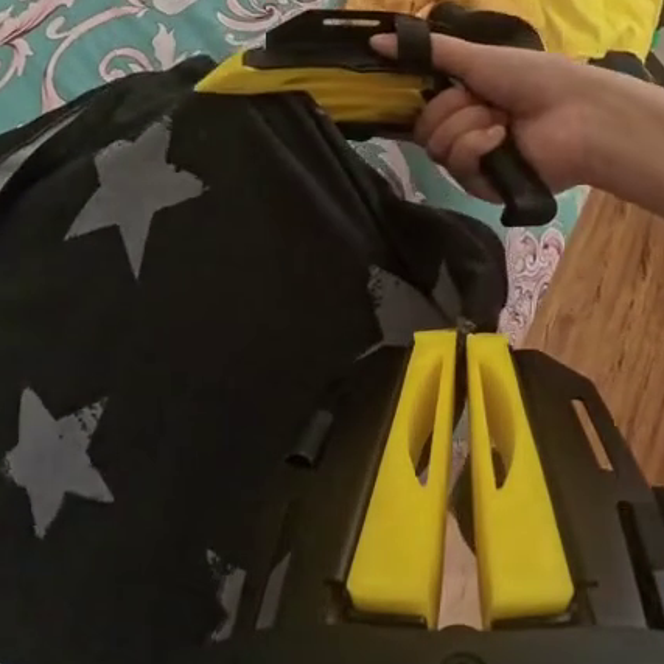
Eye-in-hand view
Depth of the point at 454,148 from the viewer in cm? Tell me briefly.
20.2 cm, roughly.
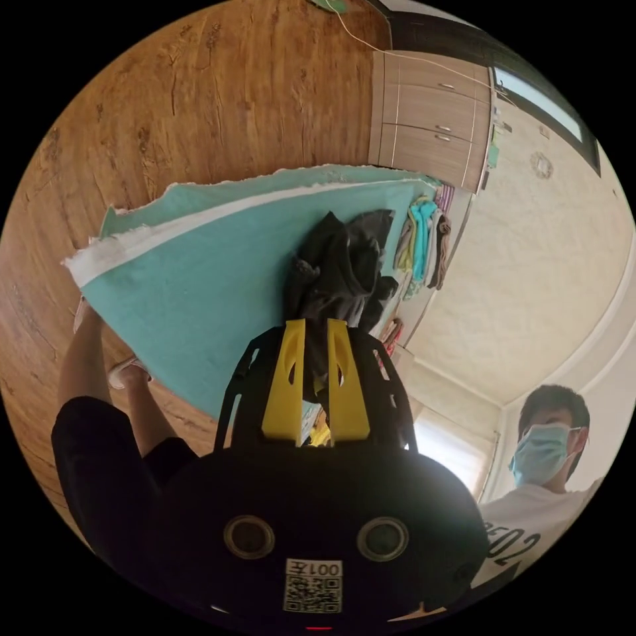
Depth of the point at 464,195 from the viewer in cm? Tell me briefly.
117.4 cm, roughly.
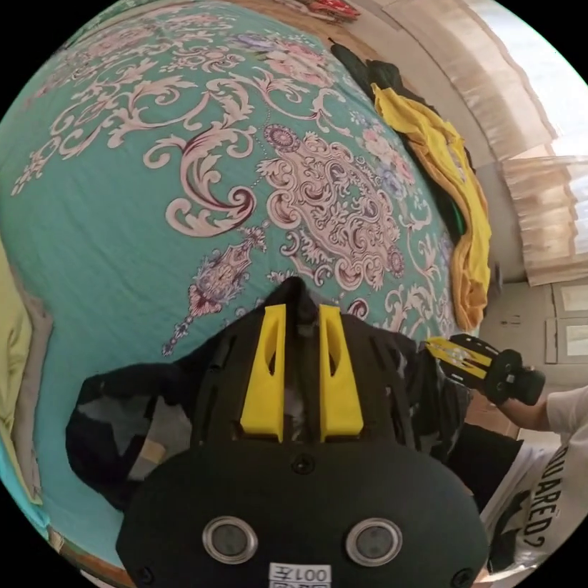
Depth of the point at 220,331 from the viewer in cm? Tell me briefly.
15.0 cm, roughly.
